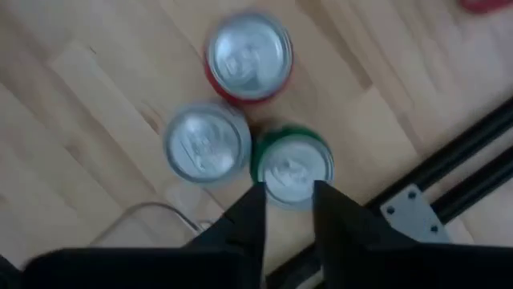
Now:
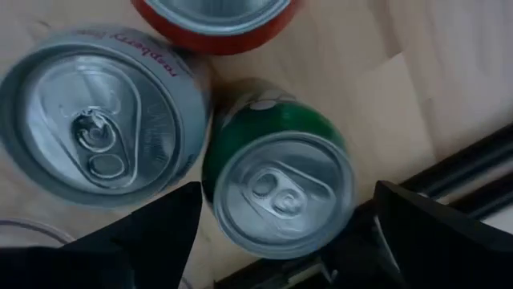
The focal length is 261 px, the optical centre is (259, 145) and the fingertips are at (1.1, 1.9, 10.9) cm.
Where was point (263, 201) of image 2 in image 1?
[284, 176]
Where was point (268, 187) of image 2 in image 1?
[286, 168]
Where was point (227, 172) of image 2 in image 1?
[262, 164]
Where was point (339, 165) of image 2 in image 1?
[323, 155]
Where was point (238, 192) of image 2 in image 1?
[270, 173]
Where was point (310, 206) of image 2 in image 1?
[309, 175]
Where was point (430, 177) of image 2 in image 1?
[418, 170]
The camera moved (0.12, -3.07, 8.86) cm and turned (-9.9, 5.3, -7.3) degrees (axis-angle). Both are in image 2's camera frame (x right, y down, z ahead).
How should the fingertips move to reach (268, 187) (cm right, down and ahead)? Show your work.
Match in image 1: (286, 168)
Lens distortion: small
Without the rotation = (286, 168) rotated by (9.9, -5.3, 7.3) degrees = (262, 125)
Disparity in y = 125 - 187 = -62 px
Pixels from centre = 125 - 145 = -20 px
Depth = (focal length × move down - pixels from centre × move ahead) / disparity = (261 × (-3.07) - (-20) × 8.86) / (-62) = (-801.27 - (-177.2)) / (-62) = -624.07 / (-62) = 10.1 cm
Right of the camera = (x - centre x) × depth / focal length = (268 - 259) × 10.1 / 261 = 0.3 cm
Down from the camera = (y - centre y) × depth / focal length = (187 - 145) × 10.1 / 261 = 1.6 cm
From the fingertips = (right, down, depth) - fingertips = (0.3, 1.6, 10.1) - (1.1, 1.9, 10.9) = (-0.8, -0.3, -0.8) cm
Between the fingers? yes
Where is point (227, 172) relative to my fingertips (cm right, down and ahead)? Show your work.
Match in image 1: (262, 164)
Lens distortion: small
Without the rotation = (262, 164) rotated by (9.9, -5.3, 7.3) degrees = (238, 118)
Disparity in y = 118 - 172 = -54 px
Pixels from centre = 118 - 145 = -27 px
Depth = (focal length × move down - pixels from centre × move ahead) / disparity = (261 × (-3.07) - (-27) × 8.86) / (-54) = (-801.27 - (-239.22)) / (-54) = -562.05 / (-54) = 10.4 cm
Right of the camera = (x - centre x) × depth / focal length = (227 - 259) × 10.4 / 261 = -1.3 cm
Down from the camera = (y - centre y) × depth / focal length = (172 - 145) × 10.4 / 261 = 1.1 cm
From the fingertips = (right, down, depth) - fingertips = (-1.3, 1.1, 10.4) - (1.1, 1.9, 10.9) = (-2.4, -0.8, -0.5) cm
Between the fingers? maybe
